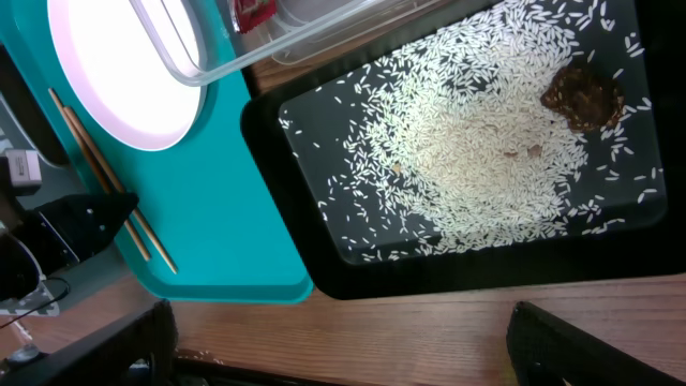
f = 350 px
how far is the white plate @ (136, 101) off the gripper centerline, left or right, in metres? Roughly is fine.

left by 0.21 m

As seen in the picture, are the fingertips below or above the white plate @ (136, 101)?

below

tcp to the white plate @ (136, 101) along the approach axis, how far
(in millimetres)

approximately 290 mm

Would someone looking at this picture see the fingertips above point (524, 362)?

yes

